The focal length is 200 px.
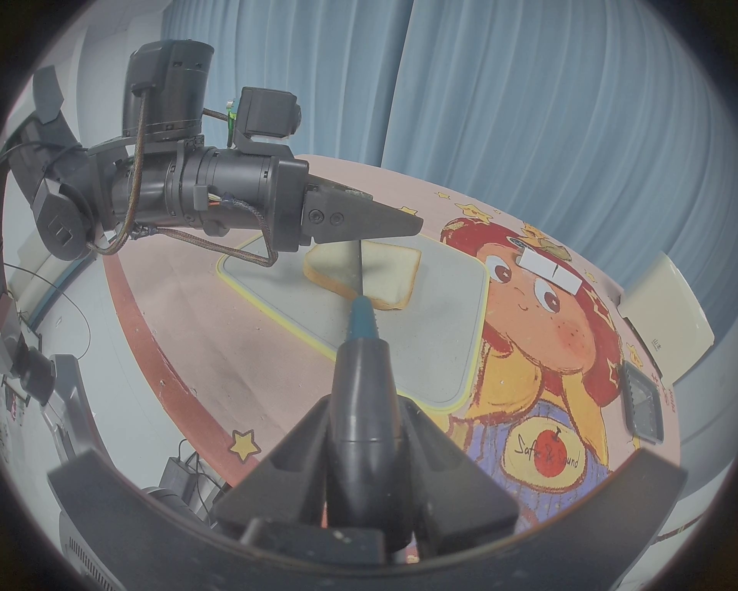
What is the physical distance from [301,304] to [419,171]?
943 mm

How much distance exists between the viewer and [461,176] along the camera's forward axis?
31.42 inches

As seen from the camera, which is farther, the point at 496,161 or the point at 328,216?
the point at 496,161

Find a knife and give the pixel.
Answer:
(359, 322)

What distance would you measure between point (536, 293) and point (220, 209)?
335 mm

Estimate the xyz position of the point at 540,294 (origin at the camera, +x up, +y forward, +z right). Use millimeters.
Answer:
(2, 217, 230)

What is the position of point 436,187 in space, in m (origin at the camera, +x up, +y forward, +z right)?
(0.261, 0.432, 0.163)

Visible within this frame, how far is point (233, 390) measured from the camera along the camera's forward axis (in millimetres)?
108

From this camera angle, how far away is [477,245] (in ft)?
0.89

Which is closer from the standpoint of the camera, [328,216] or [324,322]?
[328,216]

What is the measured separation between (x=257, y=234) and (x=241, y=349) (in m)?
0.15

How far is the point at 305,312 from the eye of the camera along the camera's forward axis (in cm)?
15.4

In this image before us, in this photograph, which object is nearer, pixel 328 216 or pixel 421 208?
pixel 328 216

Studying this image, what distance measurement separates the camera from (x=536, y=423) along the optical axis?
0.11 m

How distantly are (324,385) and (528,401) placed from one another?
16.1 cm

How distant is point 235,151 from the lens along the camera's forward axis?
0.09 m

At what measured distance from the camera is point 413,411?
0.241 ft

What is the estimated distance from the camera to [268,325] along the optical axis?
143 millimetres
